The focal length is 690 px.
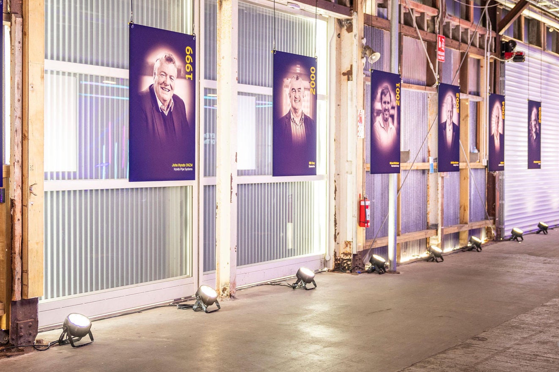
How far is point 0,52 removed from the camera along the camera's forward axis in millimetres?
6098

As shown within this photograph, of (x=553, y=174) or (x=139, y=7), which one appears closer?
(x=139, y=7)

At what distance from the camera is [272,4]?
10404mm

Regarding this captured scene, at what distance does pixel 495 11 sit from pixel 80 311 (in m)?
13.2

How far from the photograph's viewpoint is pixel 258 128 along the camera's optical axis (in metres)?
10.4

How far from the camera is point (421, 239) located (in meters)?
14.4

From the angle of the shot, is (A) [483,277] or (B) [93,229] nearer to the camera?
(B) [93,229]

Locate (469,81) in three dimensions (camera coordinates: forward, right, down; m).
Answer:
(16.09, 4.34, -2.40)

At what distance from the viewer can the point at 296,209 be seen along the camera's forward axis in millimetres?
11233

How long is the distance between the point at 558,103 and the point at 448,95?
8.75 metres

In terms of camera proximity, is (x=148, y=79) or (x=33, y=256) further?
(x=148, y=79)

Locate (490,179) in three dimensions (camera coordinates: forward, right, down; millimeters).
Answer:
(16815, 5032, -152)

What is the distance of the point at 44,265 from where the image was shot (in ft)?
23.4

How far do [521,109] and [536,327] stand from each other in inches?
460

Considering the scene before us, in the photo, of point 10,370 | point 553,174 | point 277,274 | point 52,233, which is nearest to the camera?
point 10,370

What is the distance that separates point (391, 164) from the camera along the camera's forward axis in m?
12.3

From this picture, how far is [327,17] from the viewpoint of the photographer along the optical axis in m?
11.7

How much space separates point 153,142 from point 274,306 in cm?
267

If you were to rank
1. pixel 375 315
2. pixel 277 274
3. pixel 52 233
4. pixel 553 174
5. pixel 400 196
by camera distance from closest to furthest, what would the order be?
pixel 52 233
pixel 375 315
pixel 277 274
pixel 400 196
pixel 553 174

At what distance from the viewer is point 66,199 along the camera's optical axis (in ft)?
24.2

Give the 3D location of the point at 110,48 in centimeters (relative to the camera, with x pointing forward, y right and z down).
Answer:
(790, -197, -162)

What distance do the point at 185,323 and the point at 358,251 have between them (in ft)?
15.7

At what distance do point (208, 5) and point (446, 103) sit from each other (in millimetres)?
6632
